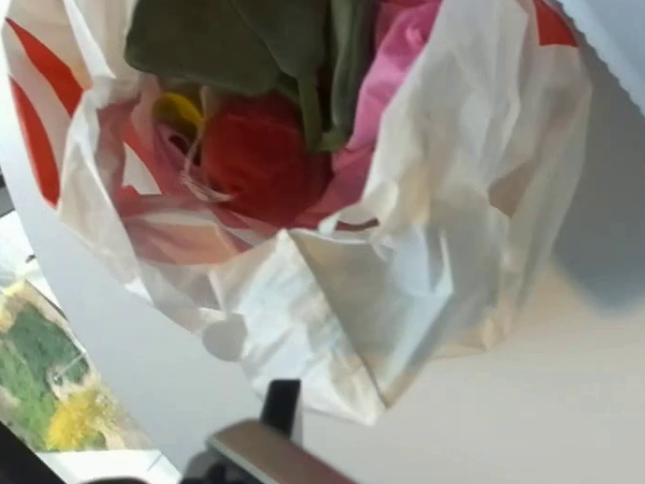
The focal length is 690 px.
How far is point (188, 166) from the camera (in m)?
0.395
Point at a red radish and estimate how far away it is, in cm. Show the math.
Location: (263, 155)
Edge pixels: (218, 110), (305, 209)
Size in pixels = √((305 - 218)² + (209 - 110)²) = 132 px
Real size ≈ 7.2 cm
Depth = focal length × real size / size in pixels = 690 × 7.2 / 132 = 37.6 cm
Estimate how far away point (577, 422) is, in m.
0.472
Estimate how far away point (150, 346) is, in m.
0.595
